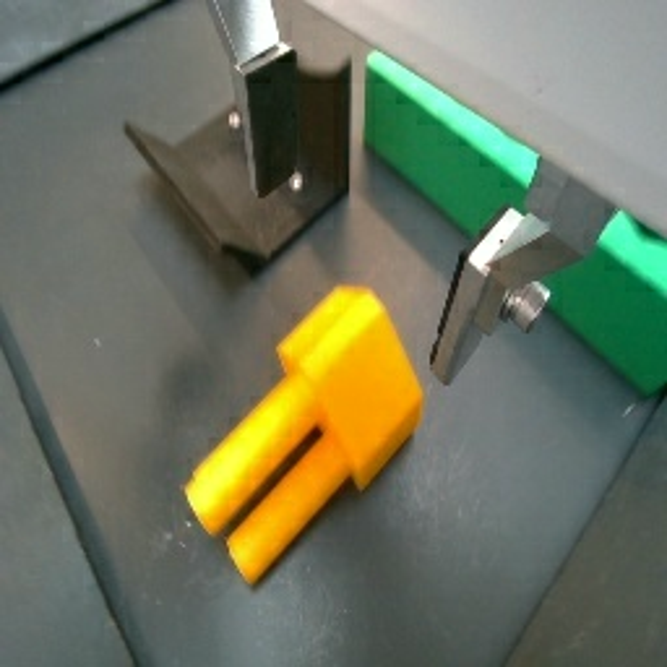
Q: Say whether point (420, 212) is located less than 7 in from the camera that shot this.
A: Nope.
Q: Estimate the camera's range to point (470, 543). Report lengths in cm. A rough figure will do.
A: It's about 19 cm away.
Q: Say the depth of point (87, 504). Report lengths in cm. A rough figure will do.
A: Estimated at 21 cm.
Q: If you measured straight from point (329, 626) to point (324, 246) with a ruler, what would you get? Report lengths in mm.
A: They're about 172 mm apart.
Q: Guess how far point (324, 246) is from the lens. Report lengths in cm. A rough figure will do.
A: 28 cm from the camera.
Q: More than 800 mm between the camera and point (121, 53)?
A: Nope.
